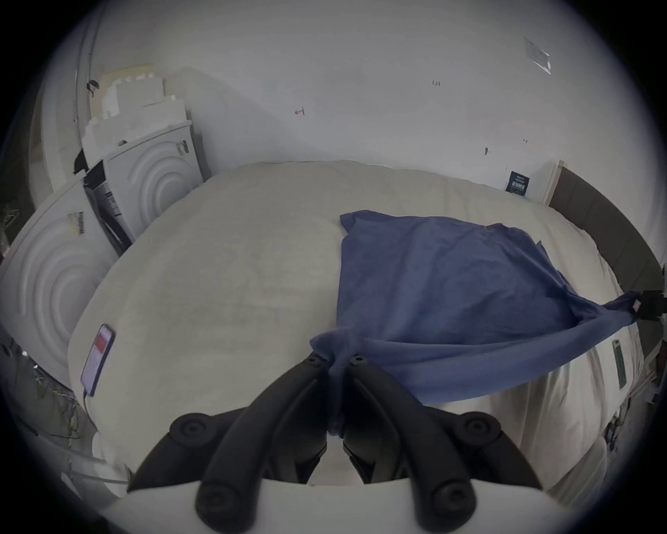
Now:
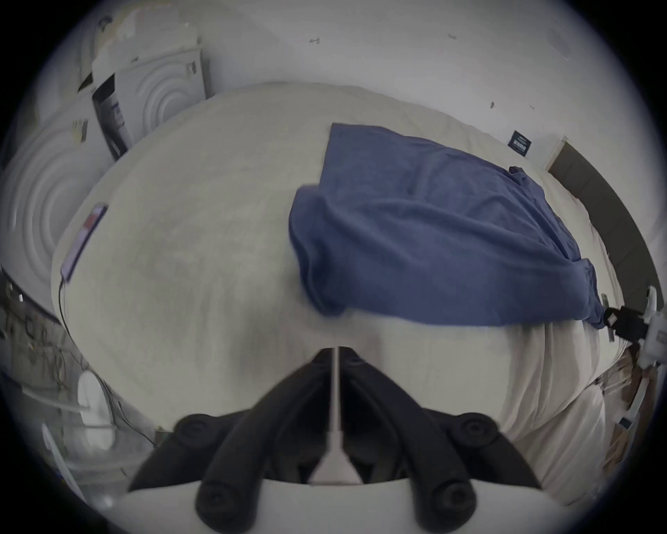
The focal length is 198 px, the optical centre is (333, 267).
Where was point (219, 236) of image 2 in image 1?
hidden
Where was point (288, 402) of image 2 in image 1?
on the gripper
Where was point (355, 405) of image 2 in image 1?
on the gripper
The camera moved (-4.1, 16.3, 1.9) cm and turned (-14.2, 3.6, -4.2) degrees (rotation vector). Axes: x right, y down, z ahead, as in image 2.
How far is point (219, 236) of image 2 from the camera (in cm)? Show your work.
Match in image 1: hidden, so can't triangulate
Estimated depth ≈ 17.0 cm
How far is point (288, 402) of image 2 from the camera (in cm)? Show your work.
Match in image 1: it moves with the camera, so can't triangulate
Estimated depth ≈ 6.1 cm
